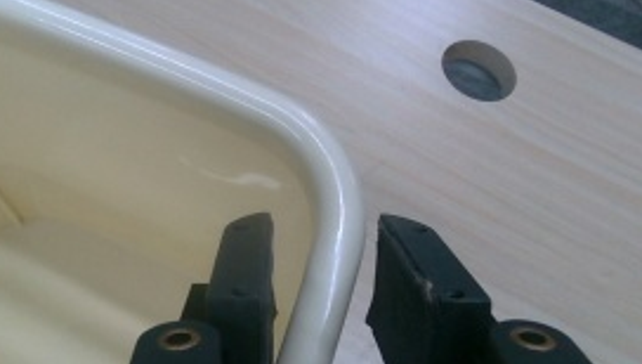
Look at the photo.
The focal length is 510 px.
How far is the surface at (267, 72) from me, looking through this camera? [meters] 0.312 meters
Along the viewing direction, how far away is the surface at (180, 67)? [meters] 0.099 meters
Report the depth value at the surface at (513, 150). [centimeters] 31.9 centimeters
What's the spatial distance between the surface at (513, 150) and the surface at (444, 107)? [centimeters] 4.8 centimeters
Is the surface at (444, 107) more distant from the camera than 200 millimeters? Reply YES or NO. YES
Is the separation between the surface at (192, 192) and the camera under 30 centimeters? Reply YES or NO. YES
